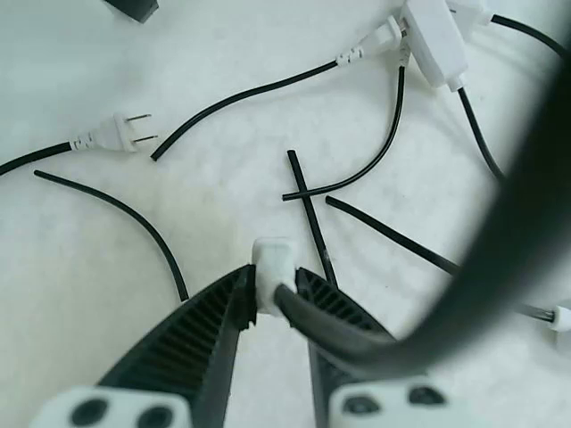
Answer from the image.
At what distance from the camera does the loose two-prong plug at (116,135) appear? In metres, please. approximately 0.238 m
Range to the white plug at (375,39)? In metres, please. approximately 0.233 m
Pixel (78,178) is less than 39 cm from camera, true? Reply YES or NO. YES
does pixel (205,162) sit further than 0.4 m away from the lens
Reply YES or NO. NO
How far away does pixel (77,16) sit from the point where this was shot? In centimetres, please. approximately 27.5 cm
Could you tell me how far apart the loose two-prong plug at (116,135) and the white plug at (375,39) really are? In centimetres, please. approximately 16.1 cm
